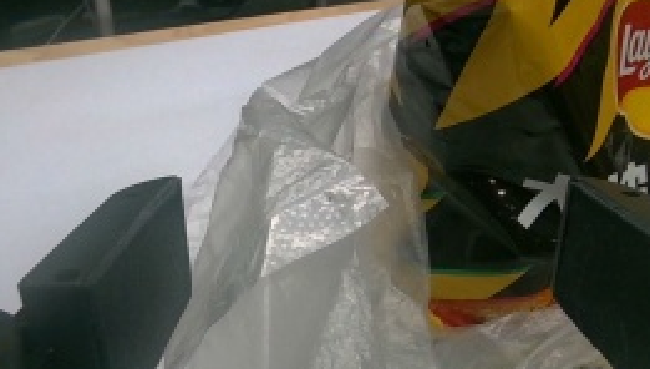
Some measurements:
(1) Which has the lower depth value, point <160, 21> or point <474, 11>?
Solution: Point <474, 11>
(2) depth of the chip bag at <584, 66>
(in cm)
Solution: 14.8 cm
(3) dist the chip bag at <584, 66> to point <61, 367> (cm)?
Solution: 14.2 cm
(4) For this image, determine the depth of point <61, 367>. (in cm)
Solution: 7.1 cm
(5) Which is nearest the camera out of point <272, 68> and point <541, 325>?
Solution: Point <541, 325>
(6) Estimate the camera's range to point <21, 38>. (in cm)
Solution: 177.1 cm
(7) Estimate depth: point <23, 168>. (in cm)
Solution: 31.1 cm
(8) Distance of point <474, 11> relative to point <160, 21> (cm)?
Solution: 189.4 cm
